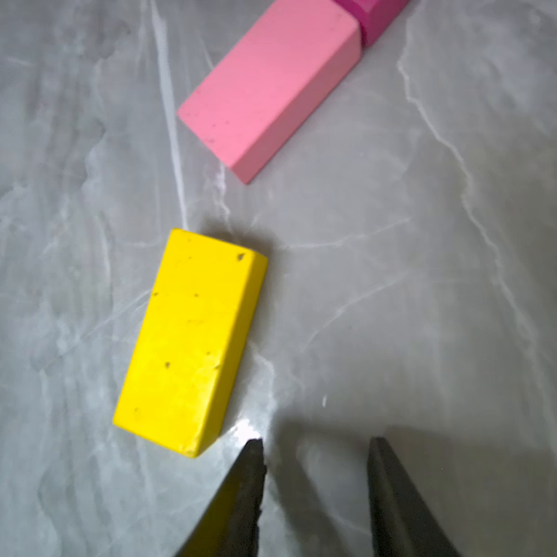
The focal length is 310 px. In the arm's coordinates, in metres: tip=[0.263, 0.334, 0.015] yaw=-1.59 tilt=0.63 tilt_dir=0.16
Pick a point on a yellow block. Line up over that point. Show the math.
Yellow block: pixel (190, 337)
Where the gripper would land: (321, 448)
Gap right in the picture ≈ -0.039 m
Gap up in the picture ≈ 0.033 m
Picture right, in the arm's axes = (cos(yaw), sin(yaw)) = (cos(-1.59), sin(-1.59)) = (-0.019, -1.000)
Picture up, in the arm's axes = (-sin(yaw), cos(yaw)) = (1.000, -0.019)
Move = gap right × picture right + gap up × picture up = -0.039 × (-0.019, -1.000) + 0.033 × (1.000, -0.019) = (0.034, 0.038) m
Goal = tip + move = (0.263, 0.334) + (0.034, 0.038) = (0.297, 0.372) m
Distance to move = √(0.034² + 0.038²) = 0.051 m
Lined up before the move (within 0.02 m)? 0.051 ≥ 0.02, so no
